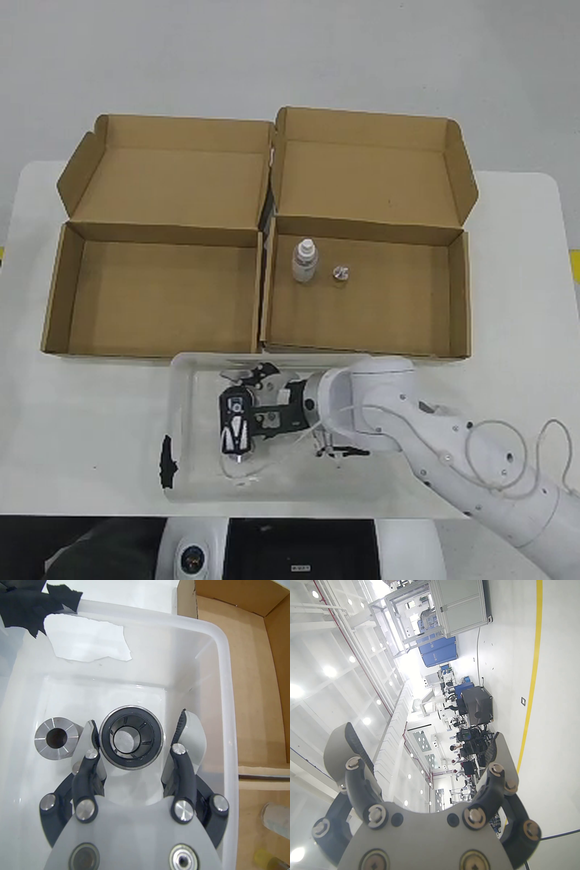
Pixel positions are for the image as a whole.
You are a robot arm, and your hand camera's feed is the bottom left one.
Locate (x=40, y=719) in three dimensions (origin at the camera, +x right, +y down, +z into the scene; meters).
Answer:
(-0.132, -0.006, 0.158)

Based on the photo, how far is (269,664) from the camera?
0.766 ft

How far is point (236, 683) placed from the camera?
213 millimetres

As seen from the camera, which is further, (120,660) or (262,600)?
(262,600)

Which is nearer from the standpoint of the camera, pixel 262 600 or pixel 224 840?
pixel 224 840

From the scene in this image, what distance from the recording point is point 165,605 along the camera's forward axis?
0.219 m

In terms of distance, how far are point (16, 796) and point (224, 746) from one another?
0.722 feet

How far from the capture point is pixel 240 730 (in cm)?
20.1

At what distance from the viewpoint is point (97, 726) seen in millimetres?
169

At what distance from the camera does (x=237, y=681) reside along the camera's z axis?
214mm

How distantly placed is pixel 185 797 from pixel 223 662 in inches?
3.86

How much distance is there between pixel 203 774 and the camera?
0.353 ft

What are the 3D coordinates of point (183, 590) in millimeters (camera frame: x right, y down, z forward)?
(61, -214, 188)

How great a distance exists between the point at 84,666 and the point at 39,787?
15.3cm

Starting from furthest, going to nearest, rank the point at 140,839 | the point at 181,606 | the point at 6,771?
the point at 181,606 > the point at 6,771 > the point at 140,839

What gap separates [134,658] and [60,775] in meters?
0.160

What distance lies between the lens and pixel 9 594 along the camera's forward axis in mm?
72

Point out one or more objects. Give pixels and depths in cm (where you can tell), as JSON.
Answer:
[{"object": "slotted steel sleeve", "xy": [55, 737], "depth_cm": 11.7}, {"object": "clear bin", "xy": [224, 689]}, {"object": "black-rimmed bearing", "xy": [132, 740]}]
